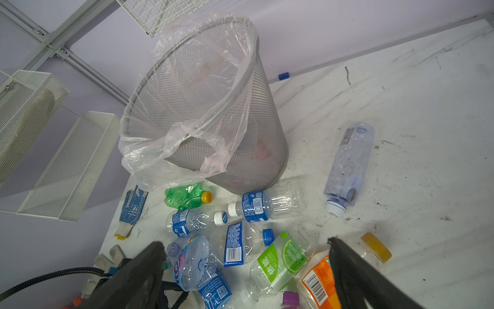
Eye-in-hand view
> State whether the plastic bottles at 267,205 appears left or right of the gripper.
Relative to the gripper, the plastic bottles at 267,205 is on the right.
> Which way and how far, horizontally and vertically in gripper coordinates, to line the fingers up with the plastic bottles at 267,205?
To center the plastic bottles at 267,205 on the tool axis, the gripper moves 2.0 inches right and 6.5 inches down.
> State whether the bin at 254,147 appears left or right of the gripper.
Relative to the gripper, the bin at 254,147 is on the right.
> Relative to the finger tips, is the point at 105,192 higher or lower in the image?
In the image, the point at 105,192 appears higher than the finger tips.
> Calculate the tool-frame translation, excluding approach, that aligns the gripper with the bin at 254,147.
The in-plane displacement from the gripper axis to the bin at 254,147 amounts to 0.8 inches right and 1.7 inches down.
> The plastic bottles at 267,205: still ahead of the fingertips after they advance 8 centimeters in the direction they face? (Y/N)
Y.
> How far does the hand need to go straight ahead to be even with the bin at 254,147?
The bin at 254,147 lies ahead of the gripper tips, along the gripper axis, by 8.0 inches.
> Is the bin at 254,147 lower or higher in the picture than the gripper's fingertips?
In the picture, the bin at 254,147 appears higher than the gripper's fingertips.
